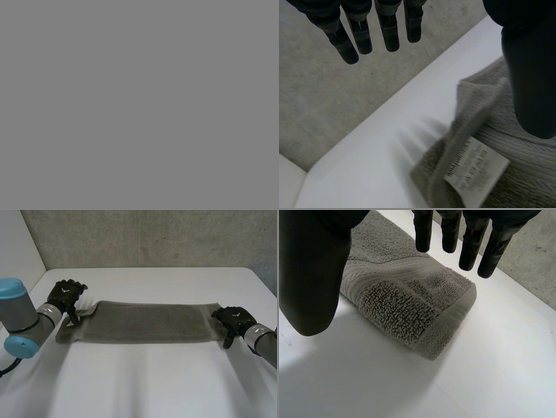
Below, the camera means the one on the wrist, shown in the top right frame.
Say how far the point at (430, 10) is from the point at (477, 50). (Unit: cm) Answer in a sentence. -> Measured point to point, the point at (430, 10) and the point at (477, 50) are 26.4 centimetres apart.
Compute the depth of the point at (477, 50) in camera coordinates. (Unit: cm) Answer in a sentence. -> The range from the camera to the point at (477, 50) is 44.0 centimetres.
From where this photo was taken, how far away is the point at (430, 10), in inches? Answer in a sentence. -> In this image, the depth of the point at (430, 10) is roughly 23.2 inches.
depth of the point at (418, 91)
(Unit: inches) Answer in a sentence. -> Measured from the camera, the point at (418, 91) is 18.6 inches away.
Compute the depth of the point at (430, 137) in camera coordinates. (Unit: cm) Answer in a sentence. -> The estimated depth of the point at (430, 137) from the camera is 28.2 centimetres.
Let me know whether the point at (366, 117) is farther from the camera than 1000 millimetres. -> No
